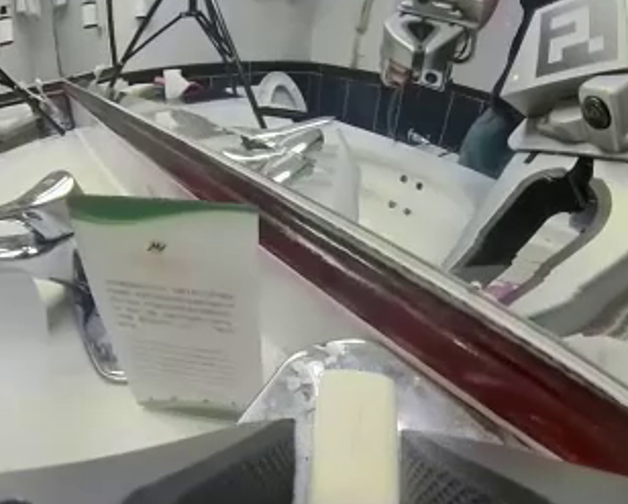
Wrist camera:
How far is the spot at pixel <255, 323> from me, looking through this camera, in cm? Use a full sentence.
The distance between the lens and the spot at pixel <255, 323> is 14.6 cm.
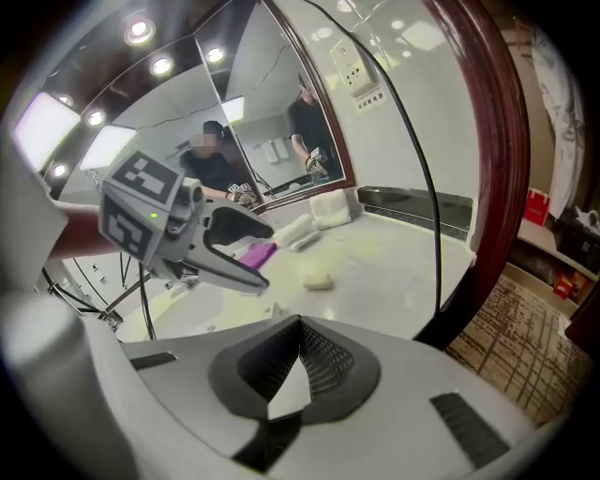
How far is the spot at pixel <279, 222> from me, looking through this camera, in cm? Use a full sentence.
The distance between the lens and the spot at pixel <279, 222> is 62.3 cm.
